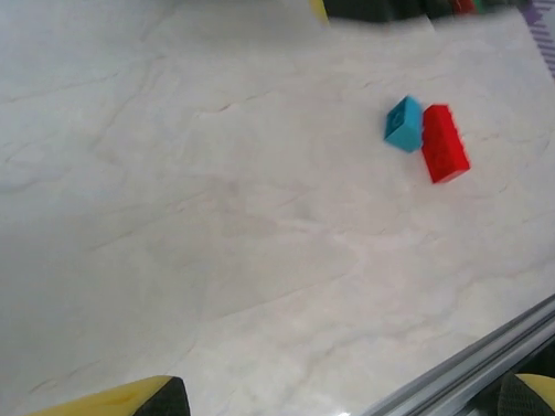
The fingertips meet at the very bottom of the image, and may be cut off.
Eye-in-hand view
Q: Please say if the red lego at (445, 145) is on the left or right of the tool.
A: Confirmed: right.
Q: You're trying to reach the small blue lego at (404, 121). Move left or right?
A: Right for the small blue lego at (404, 121).
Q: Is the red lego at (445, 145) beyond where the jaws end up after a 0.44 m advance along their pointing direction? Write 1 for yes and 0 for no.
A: 0
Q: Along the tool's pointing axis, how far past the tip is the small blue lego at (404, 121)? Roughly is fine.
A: Looks like 0.29 m.
